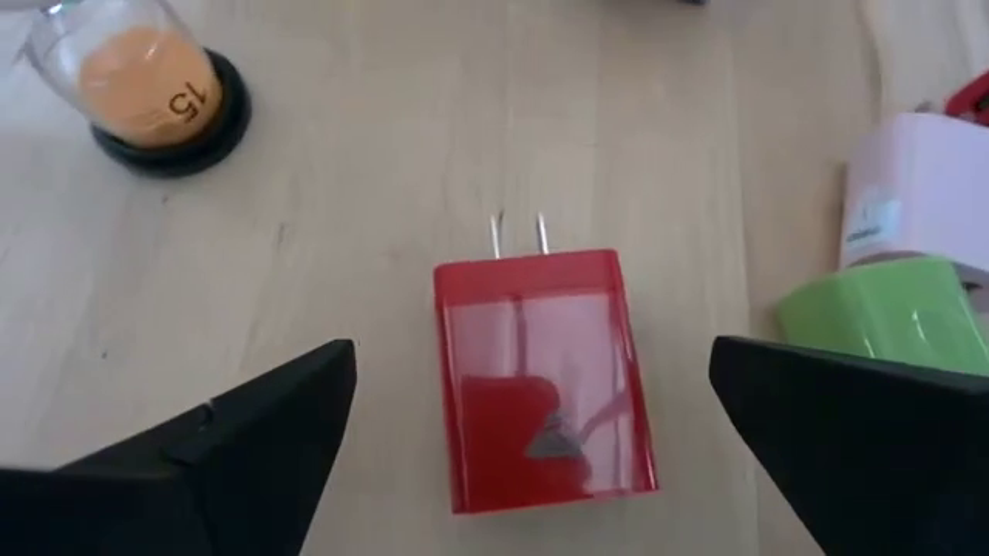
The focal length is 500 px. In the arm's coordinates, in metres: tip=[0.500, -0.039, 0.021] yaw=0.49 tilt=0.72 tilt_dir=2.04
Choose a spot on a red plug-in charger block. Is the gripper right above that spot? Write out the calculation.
Red plug-in charger block: at (541, 379)
Going straight down, the gripper lands at: (539, 364)
Error right in the image ≈ -0.001 m
Error up in the image ≈ -0.003 m
Image right, in the arm's axes = (cos(yaw), sin(yaw)) = (cos(0.49), sin(0.49)) = (0.882, 0.471)
Image up, in the arm's axes = (-sin(yaw), cos(yaw)) = (-0.471, 0.882)
Move = error right · image right + error up · image up = -0.001 · (0.882, 0.471) + (-0.003) · (-0.471, 0.882) = (0.001, -0.003) m
New position = tip + move = (0.500, -0.039) + (0.001, -0.003) = (0.501, -0.042) m
Distance to move = √(0.001² + (-0.003)²) = 0.003 m
Lined up (within 0.02 m)? 0.003 < 0.02, so yes
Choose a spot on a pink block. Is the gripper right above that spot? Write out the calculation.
Pink block: at (912, 192)
Going straight down, the gripper lands at: (539, 364)
Error right in the image ≈ 0.100 m
Error up in the image ≈ 0.047 m
Image right, in the arm's axes = (cos(yaw), sin(yaw)) = (cos(0.49), sin(0.49)) = (0.882, 0.471)
Image up, in the arm's axes = (-sin(yaw), cos(yaw)) = (-0.471, 0.882)
Move = error right · image right + error up · image up = 0.100 · (0.882, 0.471) + 0.047 · (-0.471, 0.882) = (0.066, 0.089) m
New position = tip + move = (0.500, -0.039) + (0.066, 0.089) = (0.566, 0.050) m
Distance to move = √(0.066² + 0.089²) = 0.111 m
Lined up (within 0.02 m)? 0.111 ≥ 0.02, so no
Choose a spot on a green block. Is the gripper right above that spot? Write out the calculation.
Green block: at (881, 311)
Going straight down, the gripper lands at: (539, 364)
Error right in the image ≈ 0.079 m
Error up in the image ≈ 0.011 m
Image right, in the arm's axes = (cos(yaw), sin(yaw)) = (cos(0.49), sin(0.49)) = (0.882, 0.471)
Image up, in the arm's axes = (-sin(yaw), cos(yaw)) = (-0.471, 0.882)
Move = error right · image right + error up · image up = 0.079 · (0.882, 0.471) + 0.011 · (-0.471, 0.882) = (0.064, 0.047) m
New position = tip + move = (0.500, -0.039) + (0.064, 0.047) = (0.564, 0.008) m
Distance to move = √(0.064² + 0.047²) = 0.079 m
Lined up (within 0.02 m)? 0.079 ≥ 0.02, so no
